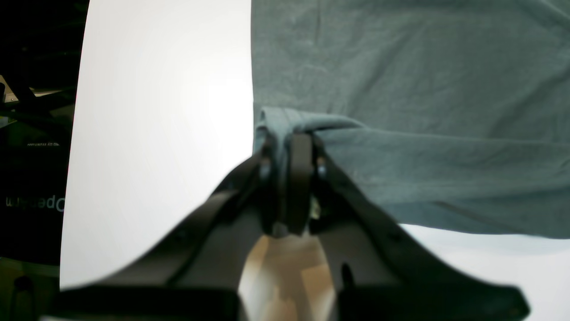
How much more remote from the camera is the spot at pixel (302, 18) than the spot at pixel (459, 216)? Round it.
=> I'd say 2 inches.
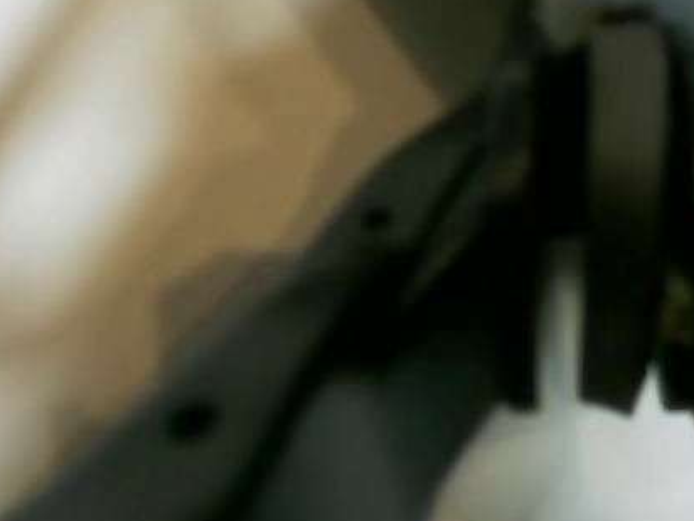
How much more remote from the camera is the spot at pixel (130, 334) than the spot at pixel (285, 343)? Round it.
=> I'd say 3 inches.
